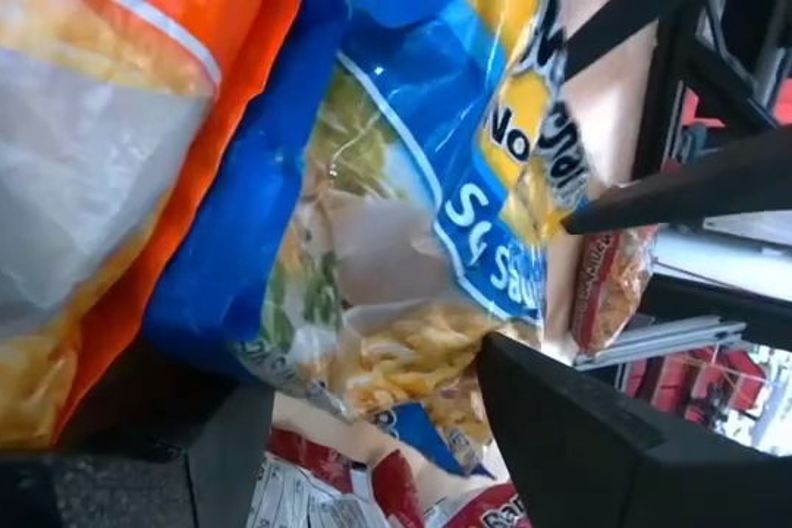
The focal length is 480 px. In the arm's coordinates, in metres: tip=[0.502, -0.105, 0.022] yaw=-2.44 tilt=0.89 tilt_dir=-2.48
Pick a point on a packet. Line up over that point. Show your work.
Packet: pixel (615, 269)
Going straight down, the gripper lands at: (378, 351)
Offset right in the picture ≈ 0.264 m
Offset up in the picture ≈ -0.059 m, ignoring height (the point only appears above the landing spot because of the viewpoint)
Picture right, in the arm's axes = (cos(yaw), sin(yaw)) = (cos(-2.44), sin(-2.44)) = (-0.764, -0.645)
Picture up, in the arm's axes = (-sin(yaw), cos(yaw)) = (0.645, -0.764)
Move = offset right * picture right + offset up * picture up = 0.264 * (-0.764, -0.645) + (-0.059) * (0.645, -0.764) = (-0.240, -0.125) m
Target = tip + move = (0.502, -0.105) + (-0.240, -0.125) = (0.262, -0.230) m
Distance to move = sqrt((-0.240)^2 + (-0.125)^2) = 0.271 m
Lined up already (within 0.02 m)? 0.271 >= 0.02, so no
